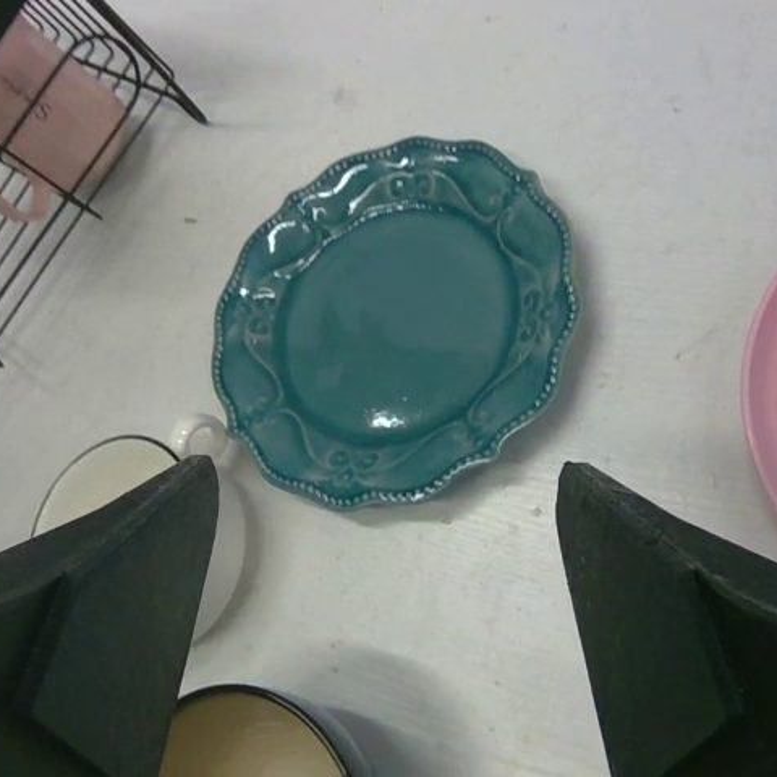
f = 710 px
Prompt: how far sideways is the pink mug from the tool tip
Answer in millimeters.
Response: 213 millimeters to the left or so.

Prompt: sideways move needed to align with the teal plate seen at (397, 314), in millimeters?
Response: Approximately 2 millimeters to the right.

Prompt: Is the pink mug still farther away than 160 millimeters along the line the tool tip is pointing? Answer yes or no.
Response: Yes

